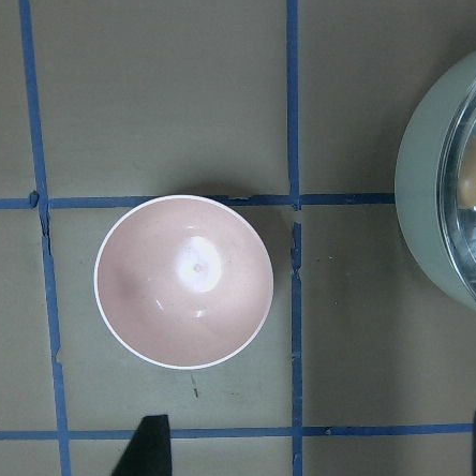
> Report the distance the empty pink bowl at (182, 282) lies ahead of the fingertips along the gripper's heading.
Roughly 31.1 centimeters ahead of the tips.
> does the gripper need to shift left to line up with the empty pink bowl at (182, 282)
yes
